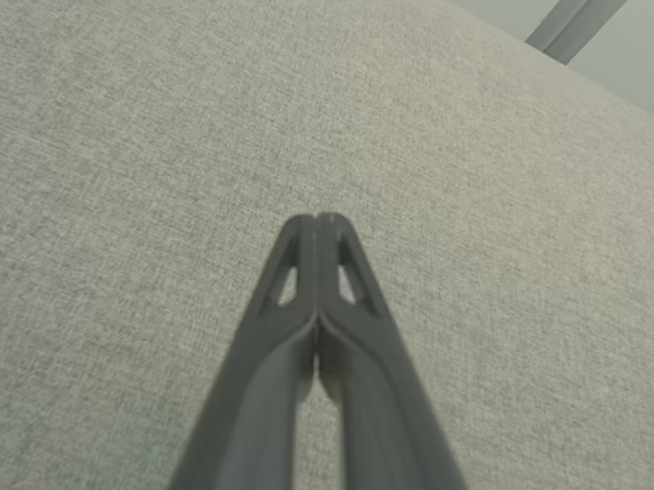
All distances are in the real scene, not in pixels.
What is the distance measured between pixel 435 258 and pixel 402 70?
0.12 meters

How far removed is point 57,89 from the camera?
0.608ft

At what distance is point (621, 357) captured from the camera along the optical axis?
0.766 ft

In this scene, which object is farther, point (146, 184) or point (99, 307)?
point (146, 184)

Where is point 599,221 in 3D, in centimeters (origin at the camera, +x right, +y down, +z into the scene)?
(13.4, -1.2, 28.4)

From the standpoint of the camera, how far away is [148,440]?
143 mm

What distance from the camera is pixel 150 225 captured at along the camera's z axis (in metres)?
0.17

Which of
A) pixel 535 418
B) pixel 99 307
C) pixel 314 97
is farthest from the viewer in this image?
pixel 314 97

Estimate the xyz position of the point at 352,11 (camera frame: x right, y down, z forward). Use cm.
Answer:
(1.5, -13.0, 30.7)

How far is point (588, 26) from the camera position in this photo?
714 millimetres

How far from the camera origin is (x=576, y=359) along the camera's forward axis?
0.727 ft

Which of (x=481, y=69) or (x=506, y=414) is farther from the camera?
(x=481, y=69)

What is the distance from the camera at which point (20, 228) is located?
0.506 feet

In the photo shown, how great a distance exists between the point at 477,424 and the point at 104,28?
0.20m

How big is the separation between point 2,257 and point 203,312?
5.6cm

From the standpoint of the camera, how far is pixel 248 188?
0.20 meters

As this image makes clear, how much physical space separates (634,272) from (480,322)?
10.9cm

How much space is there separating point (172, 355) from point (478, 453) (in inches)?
3.87

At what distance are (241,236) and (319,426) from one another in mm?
63

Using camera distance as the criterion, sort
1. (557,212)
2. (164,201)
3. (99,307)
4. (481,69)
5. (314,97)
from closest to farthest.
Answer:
(99,307), (164,201), (314,97), (557,212), (481,69)

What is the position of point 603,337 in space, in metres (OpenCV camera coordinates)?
(0.110, 0.036, 0.235)

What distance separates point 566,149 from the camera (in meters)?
0.32
